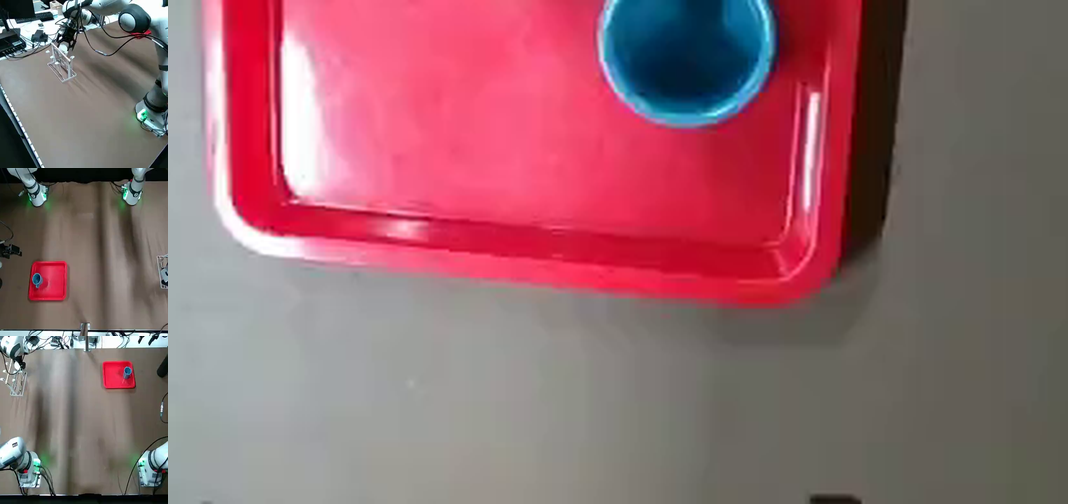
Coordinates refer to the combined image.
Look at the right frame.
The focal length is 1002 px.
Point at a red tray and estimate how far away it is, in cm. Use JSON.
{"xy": [394, 126], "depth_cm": 54.3}
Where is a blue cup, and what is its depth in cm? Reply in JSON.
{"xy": [684, 37], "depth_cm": 49.5}
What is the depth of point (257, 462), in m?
0.601
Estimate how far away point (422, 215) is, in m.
0.548
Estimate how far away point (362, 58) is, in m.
0.540
